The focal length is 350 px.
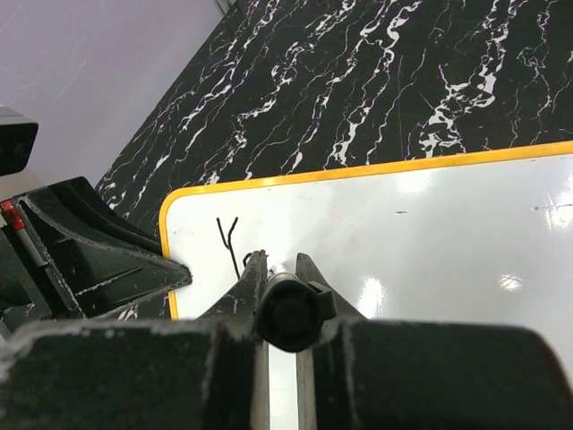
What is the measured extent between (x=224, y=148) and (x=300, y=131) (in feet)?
0.392

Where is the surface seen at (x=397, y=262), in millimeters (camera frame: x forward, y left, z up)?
(195, -60, -25)

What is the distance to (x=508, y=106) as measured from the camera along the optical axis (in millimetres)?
376

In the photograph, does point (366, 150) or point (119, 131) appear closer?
point (366, 150)

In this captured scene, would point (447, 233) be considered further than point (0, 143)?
No

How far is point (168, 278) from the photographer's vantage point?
0.254m

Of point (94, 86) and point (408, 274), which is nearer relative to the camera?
point (408, 274)

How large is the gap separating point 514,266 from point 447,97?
302 mm

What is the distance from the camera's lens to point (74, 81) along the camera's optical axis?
554mm

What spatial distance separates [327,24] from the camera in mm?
562

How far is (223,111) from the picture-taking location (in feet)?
1.832

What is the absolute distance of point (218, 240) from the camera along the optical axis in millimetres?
243

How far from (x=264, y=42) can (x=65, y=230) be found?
0.498 meters

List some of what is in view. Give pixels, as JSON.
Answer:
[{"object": "marker", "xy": [286, 310]}]

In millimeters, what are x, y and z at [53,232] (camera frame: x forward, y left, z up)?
(239, 163, -9)

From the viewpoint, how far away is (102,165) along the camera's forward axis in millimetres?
622

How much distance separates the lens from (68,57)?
0.539 meters

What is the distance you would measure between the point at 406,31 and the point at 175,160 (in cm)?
38.9
